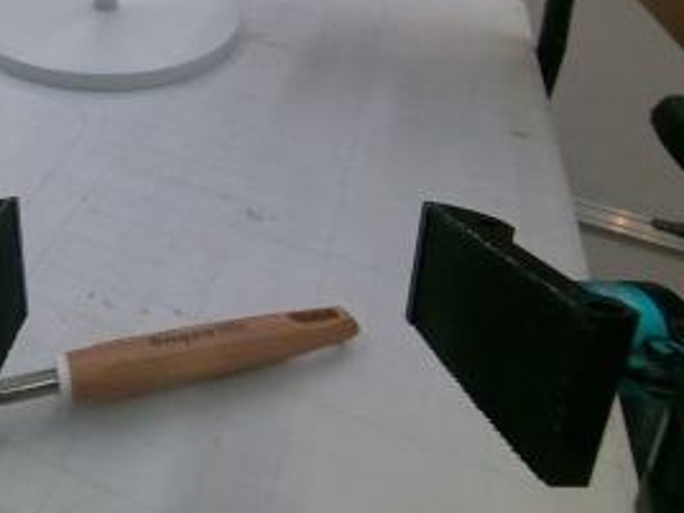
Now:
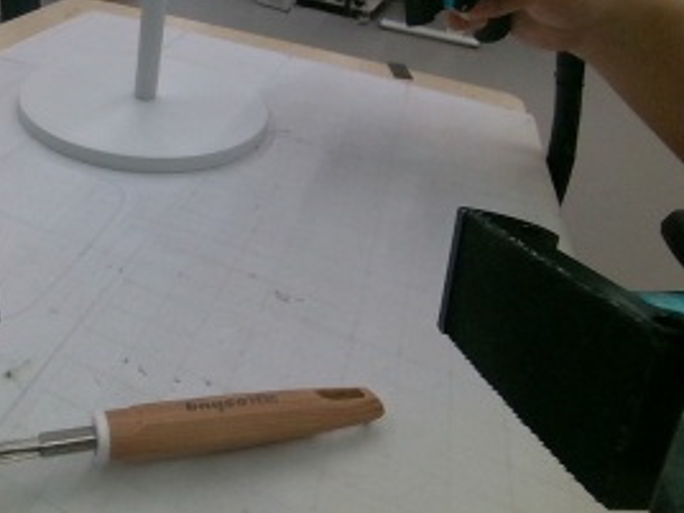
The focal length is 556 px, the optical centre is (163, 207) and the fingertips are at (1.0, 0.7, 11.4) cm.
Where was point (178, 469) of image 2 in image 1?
[147, 403]
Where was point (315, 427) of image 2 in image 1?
[288, 351]
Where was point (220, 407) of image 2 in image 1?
[187, 339]
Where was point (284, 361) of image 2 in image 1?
[257, 283]
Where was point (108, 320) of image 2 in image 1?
[71, 253]
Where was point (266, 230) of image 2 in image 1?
[238, 146]
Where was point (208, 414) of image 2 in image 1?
[174, 348]
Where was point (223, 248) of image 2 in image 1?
[192, 168]
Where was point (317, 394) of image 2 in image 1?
[289, 318]
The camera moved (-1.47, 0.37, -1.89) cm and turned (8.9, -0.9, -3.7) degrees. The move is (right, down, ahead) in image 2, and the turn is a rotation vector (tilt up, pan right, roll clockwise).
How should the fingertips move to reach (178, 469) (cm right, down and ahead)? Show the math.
In image 1: (147, 403)
Lens distortion: small
Without the rotation = (147, 403) rotated by (-8.9, 0.9, 3.7) degrees = (138, 505)
Disparity in x = 138 - 178 = -40 px
Pixels from centre = 138 - 163 = -25 px
Depth = (focal length · move right - pixels from centre · move ahead) / disparity = (556 · (-1.47) - (-25) · (-1.89)) / (-40) = (-817.32 - 47.25) / (-40) = -864.57 / (-40) = 21.6 cm
Right of the camera = (x - centre x) · depth / focal length = (178 - 163) · 21.6 / 556 = 0.6 cm
Down from the camera = (y - centre y) · depth / focal length = (469 - 207) · 21.6 / 556 = 10.2 cm
Offset = (right, down, depth) - fingertips = (0.6, 10.2, 21.6) - (1.0, 0.7, 11.4) = (-0.4, 9.5, 10.2) cm
Between the fingers? no
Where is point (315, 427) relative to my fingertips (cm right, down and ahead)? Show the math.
In image 1: (288, 351)
Lens distortion: small
Without the rotation = (288, 351) rotated by (-8.9, 0.9, 3.7) degrees = (291, 457)
Disparity in y = 457 - 427 = 30 px
Pixels from centre = 457 - 207 = 250 px
Depth = (focal length · move down - pixels from centre · move ahead) / disparity = (556 · 0.37 - 250 · (-1.89)) / 30 = (205.72 - (-472.5)) / 30 = 678.22 / 30 = 22.6 cm
Right of the camera = (x - centre x) · depth / focal length = (315 - 163) · 22.6 / 556 = 6.2 cm
Down from the camera = (y - centre y) · depth / focal length = (427 - 207) · 22.6 / 556 = 8.9 cm
Offset = (right, down, depth) - fingertips = (6.2, 8.9, 22.6) - (1.0, 0.7, 11.4) = (5.2, 8.2, 11.2) cm
Between the fingers? no
